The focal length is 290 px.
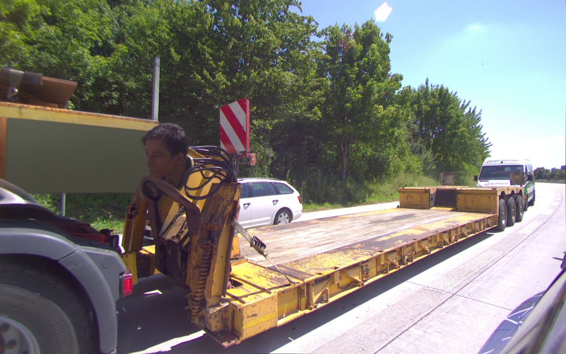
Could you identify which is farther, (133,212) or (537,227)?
(537,227)

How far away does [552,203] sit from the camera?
16.0 m

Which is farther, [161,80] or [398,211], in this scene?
[398,211]

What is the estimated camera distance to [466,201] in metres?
8.45

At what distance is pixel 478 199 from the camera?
8195 millimetres

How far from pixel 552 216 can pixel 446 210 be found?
605 centimetres

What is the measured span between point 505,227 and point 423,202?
214 cm

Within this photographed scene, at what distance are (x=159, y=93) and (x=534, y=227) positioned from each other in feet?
35.3

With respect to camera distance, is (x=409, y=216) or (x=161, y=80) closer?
(x=161, y=80)

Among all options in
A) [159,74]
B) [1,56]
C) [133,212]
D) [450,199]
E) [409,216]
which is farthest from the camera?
[450,199]

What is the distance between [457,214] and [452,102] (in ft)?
108

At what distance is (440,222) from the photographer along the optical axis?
5.85 m

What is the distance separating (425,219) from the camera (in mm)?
6494

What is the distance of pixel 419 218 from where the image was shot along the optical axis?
6546mm

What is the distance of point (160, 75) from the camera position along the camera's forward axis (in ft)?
7.94

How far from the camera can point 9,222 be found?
8.67 feet

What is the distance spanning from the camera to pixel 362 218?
21.7 ft

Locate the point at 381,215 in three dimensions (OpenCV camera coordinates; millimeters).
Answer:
(2492, 987, 7148)

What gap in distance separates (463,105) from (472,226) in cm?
3985

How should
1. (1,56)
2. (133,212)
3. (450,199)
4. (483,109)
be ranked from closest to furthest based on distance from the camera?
(1,56)
(133,212)
(450,199)
(483,109)

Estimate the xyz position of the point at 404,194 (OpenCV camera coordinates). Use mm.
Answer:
(4196, 661, 9787)

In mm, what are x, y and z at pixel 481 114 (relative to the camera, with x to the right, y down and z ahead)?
(26711, -7570, 38690)

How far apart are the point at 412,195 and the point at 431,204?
0.61 m
